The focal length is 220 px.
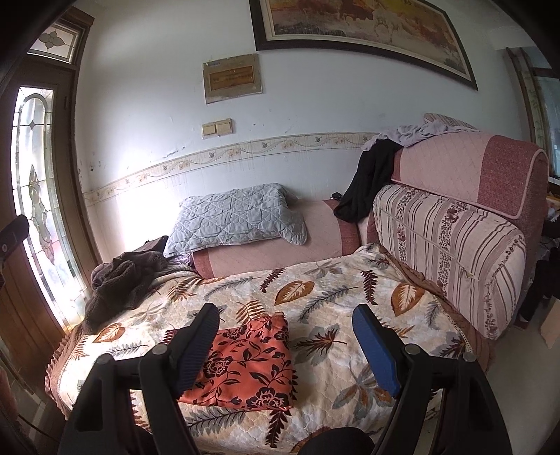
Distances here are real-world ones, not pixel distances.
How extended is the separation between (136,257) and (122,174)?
63.0 centimetres

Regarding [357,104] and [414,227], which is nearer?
[414,227]

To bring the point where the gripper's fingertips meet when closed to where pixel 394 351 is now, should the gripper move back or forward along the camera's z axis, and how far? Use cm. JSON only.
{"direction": "back", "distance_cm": 5.5}

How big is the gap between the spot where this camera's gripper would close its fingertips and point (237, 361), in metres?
0.387

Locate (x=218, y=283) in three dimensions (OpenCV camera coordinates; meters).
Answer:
(-0.284, 0.159, 0.896)

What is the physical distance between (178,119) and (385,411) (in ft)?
4.980

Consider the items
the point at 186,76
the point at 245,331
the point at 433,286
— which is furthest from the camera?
the point at 186,76

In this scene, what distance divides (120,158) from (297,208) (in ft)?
3.861

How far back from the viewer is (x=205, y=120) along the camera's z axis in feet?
3.283

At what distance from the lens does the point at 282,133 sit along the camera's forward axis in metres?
1.078

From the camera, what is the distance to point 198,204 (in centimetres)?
103.9

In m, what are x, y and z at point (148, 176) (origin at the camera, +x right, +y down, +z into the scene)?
(-0.827, -0.427, 1.071)

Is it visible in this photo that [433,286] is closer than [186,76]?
Yes

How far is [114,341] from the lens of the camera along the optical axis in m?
0.533

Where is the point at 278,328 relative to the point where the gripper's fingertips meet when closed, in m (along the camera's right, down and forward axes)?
(-0.015, 0.174, 0.395)

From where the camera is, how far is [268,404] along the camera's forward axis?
33.2cm

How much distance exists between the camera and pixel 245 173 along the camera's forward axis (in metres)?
1.139

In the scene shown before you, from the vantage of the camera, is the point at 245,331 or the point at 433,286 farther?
the point at 433,286

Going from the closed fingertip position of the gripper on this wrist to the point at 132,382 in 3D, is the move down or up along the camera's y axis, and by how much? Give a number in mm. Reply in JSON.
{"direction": "down", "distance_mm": 18}

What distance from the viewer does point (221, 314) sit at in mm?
695

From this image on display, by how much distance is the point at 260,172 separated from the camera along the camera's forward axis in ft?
3.761

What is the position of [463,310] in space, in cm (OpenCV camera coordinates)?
(52.6, 18.7, 44.5)

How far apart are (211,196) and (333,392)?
1.040 metres

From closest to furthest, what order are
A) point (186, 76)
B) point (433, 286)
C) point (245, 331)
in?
1. point (245, 331)
2. point (433, 286)
3. point (186, 76)

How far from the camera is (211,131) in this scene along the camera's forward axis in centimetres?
103.0

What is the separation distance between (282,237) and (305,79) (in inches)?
36.79

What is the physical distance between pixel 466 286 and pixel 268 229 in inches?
29.94
